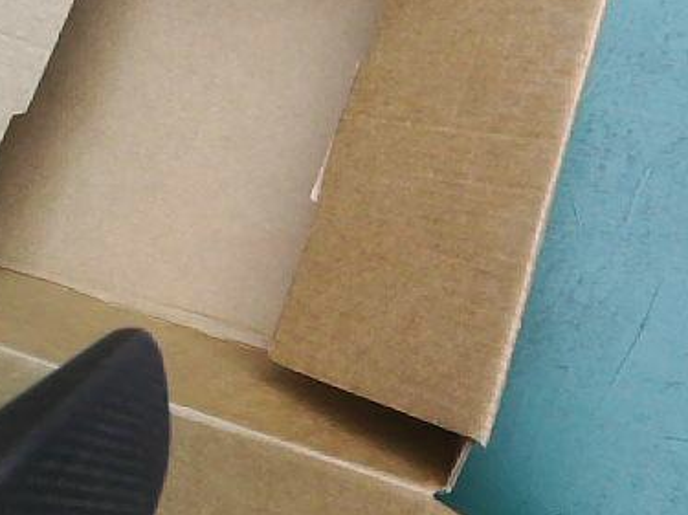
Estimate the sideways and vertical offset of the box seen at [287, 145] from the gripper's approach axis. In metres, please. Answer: 0.075 m left, 0.063 m down
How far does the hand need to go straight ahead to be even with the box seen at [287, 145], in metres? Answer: 0.267 m
